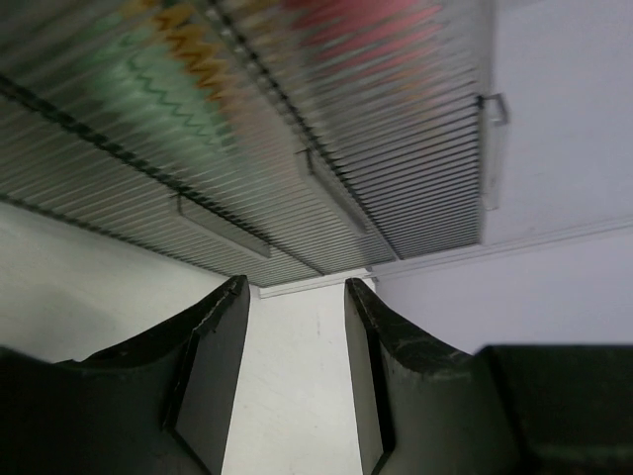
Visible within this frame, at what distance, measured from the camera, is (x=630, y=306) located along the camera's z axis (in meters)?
0.598

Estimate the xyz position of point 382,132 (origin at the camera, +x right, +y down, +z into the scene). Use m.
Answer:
(0.021, -0.032, 0.112)

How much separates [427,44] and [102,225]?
0.138 meters

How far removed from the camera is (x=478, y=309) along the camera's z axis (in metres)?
0.685

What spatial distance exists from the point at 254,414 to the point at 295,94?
0.707 feet

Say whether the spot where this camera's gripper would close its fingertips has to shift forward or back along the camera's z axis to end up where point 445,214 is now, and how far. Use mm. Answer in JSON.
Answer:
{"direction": "forward", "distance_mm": 25}

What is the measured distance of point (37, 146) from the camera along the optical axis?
106 millimetres

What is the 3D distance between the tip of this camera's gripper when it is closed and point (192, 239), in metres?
0.063

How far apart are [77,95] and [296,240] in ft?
0.414

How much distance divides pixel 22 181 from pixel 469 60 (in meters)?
0.134

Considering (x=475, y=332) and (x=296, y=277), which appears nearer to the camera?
(x=296, y=277)

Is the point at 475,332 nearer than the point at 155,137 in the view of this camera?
No

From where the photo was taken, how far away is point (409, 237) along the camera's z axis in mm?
205

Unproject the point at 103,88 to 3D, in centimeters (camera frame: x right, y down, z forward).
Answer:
(-4.8, -3.6, 9.1)

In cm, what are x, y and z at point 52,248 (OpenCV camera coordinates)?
(-9.7, 0.3, 14.5)

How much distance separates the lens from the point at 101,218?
152mm

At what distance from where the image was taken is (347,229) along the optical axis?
0.195 metres

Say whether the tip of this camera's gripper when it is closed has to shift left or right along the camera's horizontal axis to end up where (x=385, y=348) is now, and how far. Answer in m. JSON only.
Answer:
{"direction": "right", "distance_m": 0.020}

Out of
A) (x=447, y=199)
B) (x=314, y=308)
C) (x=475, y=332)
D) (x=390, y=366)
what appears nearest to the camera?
(x=390, y=366)

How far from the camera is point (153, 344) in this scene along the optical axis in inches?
3.24

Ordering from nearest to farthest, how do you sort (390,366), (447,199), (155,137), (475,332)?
(390,366)
(155,137)
(447,199)
(475,332)

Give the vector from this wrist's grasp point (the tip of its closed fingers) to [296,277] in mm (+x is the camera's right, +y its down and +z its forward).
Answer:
(-4, 8, 120)

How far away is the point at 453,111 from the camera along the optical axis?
0.105 meters

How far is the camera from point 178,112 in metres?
0.102

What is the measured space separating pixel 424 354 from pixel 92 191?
0.119 meters

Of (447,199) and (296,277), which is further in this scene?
(296,277)

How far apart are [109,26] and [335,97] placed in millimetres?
52
